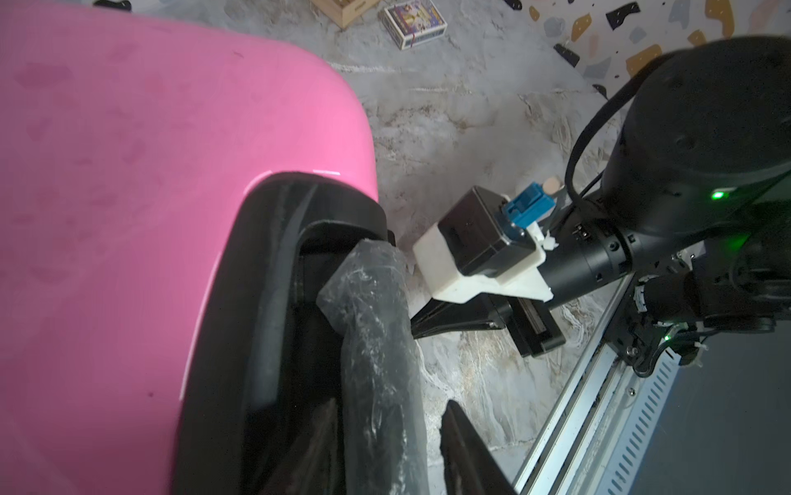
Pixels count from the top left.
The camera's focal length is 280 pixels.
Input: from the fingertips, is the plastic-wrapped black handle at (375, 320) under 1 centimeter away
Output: no
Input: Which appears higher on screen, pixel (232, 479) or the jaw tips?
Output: the jaw tips
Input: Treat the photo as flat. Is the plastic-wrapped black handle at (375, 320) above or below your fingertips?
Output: above
